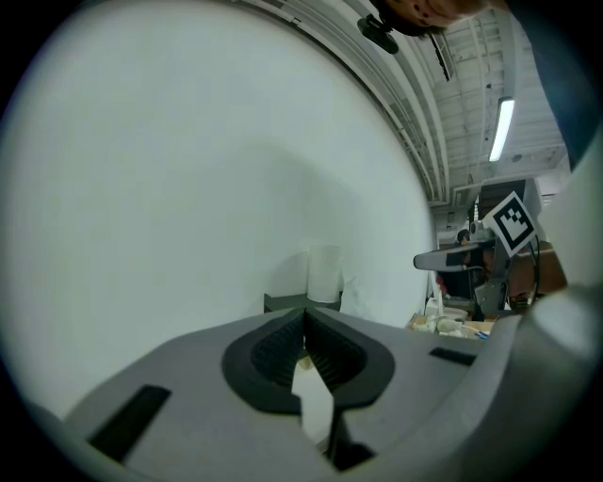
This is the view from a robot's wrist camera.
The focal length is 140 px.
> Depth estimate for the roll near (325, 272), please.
Maybe 0.261m.
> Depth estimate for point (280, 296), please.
Maybe 0.252m.
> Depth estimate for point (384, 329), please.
Maybe 0.068m.
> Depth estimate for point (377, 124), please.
Maybe 0.752m.
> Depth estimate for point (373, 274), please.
Maybe 0.471m.
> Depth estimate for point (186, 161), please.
Maybe 0.166m.
